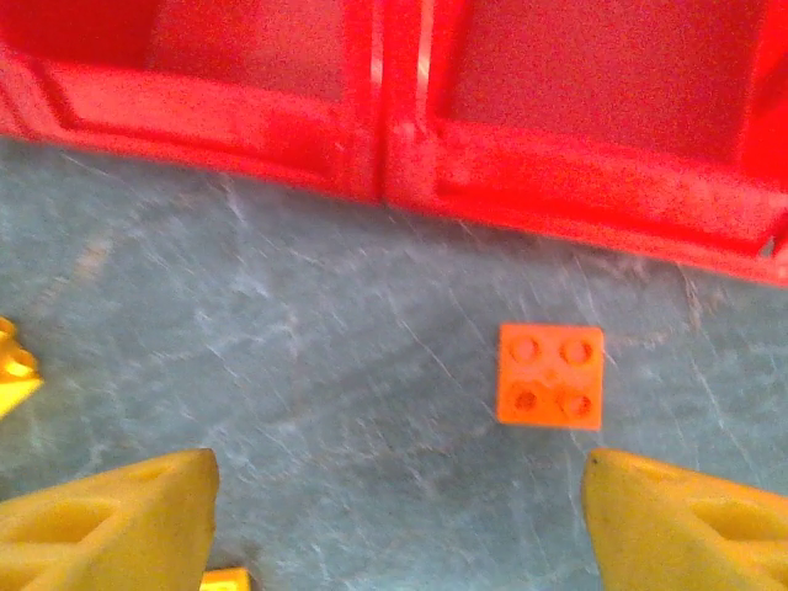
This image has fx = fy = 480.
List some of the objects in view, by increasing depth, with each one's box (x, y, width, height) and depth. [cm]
- orange toy brick: [497, 325, 106, 105], 15.2 cm
- red plastic bin: [0, 0, 788, 286], 16.3 cm
- yellow toy brick: [0, 316, 43, 103], 17.3 cm

